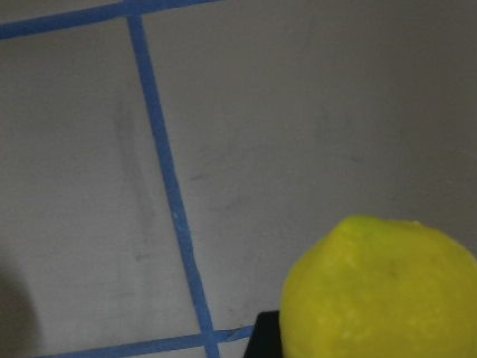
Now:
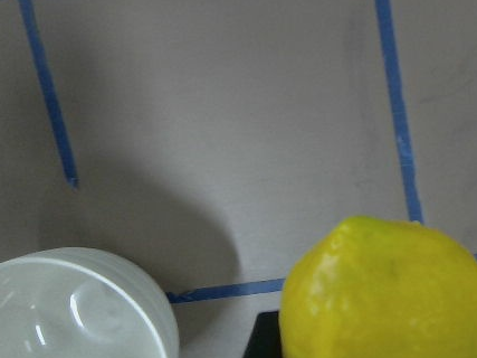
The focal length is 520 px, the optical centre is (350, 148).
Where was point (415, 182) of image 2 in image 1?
[194, 257]
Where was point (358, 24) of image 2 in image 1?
[126, 105]
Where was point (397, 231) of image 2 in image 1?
moved
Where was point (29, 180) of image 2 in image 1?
out of view
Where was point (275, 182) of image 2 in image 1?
[56, 258]
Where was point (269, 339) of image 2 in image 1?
on the gripper
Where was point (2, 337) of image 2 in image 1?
out of view
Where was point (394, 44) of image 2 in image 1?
[163, 124]
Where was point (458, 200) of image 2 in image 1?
[237, 273]
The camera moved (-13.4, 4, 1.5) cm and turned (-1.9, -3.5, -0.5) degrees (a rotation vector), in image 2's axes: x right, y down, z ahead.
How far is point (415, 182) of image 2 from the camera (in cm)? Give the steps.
In image 1: (194, 257)
Lens distortion: small
Corrected for the turn = (194, 257) rotated by (1.9, 3.5, 0.5) degrees = (228, 236)
Parallax in x = 228 - 415 = -187 px
Pixels from centre = 228 - 350 = -122 px
Depth = (focal length * move right - pixels from centre * move ahead) / parallax = (520 * (-13.4) - (-122) * 1.5) / (-187) = (-6968 - (-183)) / (-187) = -6785 / (-187) = 36.3 cm
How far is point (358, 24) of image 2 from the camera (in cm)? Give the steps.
In image 1: (126, 105)
Lens distortion: small
Corrected for the turn = (126, 105) rotated by (1.9, 3.5, 0.5) degrees = (163, 87)
Parallax in x = 163 - 358 = -195 px
Pixels from centre = 163 - 350 = -187 px
Depth = (focal length * move right - pixels from centre * move ahead) / parallax = (520 * (-13.4) - (-187) * 1.5) / (-195) = (-6968 - (-280.5)) / (-195) = -6687.5 / (-195) = 34.3 cm
